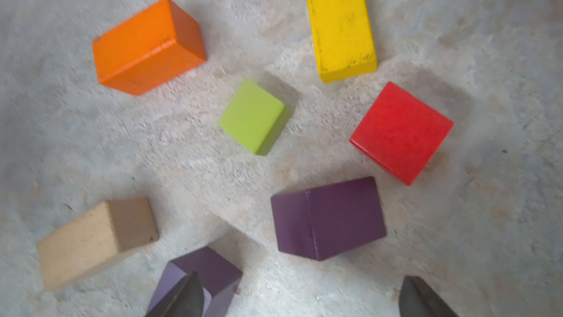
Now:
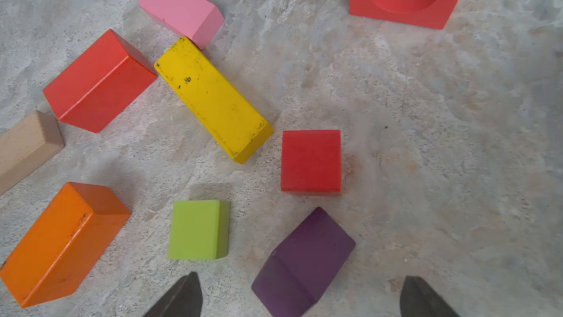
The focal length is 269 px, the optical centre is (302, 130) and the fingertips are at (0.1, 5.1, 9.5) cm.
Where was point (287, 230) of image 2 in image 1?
[330, 175]
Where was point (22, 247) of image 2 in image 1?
[116, 32]
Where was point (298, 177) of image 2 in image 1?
[374, 137]
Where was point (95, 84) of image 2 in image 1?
out of view
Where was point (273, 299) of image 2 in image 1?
[283, 221]
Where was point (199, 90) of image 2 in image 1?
out of view
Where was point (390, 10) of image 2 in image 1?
out of view
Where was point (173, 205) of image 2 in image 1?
[243, 79]
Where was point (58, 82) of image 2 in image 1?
out of view
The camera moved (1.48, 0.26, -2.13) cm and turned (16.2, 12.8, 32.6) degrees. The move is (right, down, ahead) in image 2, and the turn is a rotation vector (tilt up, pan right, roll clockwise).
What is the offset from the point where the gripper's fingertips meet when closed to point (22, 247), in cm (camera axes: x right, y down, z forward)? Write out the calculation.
Same point in image 1: (116, 32)
Lens distortion: small, but non-square pixels can throw off triangulation
Estimated depth ≈ 15.2 cm
Right of the camera ≈ -15.9 cm
Down from the camera ≈ 6.2 cm
From the fingertips = (right, down, depth) - fingertips = (-15.9, 6.2, 15.2) - (0.1, 5.1, 9.5) = (-16.0, 1.1, 5.7) cm
Would closing now pinch that exact spot? no
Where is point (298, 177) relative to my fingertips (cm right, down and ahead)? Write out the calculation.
Same point in image 1: (374, 137)
Lens distortion: small
With the camera's turn undone = (374, 137) rotated by (-16.2, -12.8, -32.6) degrees = (330, 186)
Shift in x = 330 - 298 = 32 px
Pixels from centre = 330 - 302 = 28 px
Depth = (focal length · move right - pixels from centre · move ahead) / shift = (269 · 1.48 - 28 · (-2.13)) / 32 = (398.12 - (-59.64)) / 32 = 457.76 / 32 = 14.3 cm
Right of the camera ≈ -0.2 cm
Down from the camera ≈ 2.3 cm
From the fingertips = (right, down, depth) - fingertips = (-0.2, 2.3, 14.3) - (0.1, 5.1, 9.5) = (-0.3, -2.8, 4.8) cm
Would closing now pinch that exact spot? no
